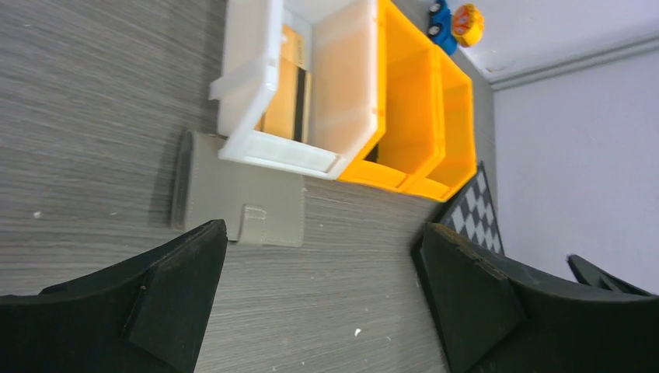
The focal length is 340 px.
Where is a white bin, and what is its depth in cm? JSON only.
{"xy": [335, 23], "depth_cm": 33.3}
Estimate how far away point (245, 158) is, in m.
0.25
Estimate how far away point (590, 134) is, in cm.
70.3
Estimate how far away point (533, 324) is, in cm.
7.0
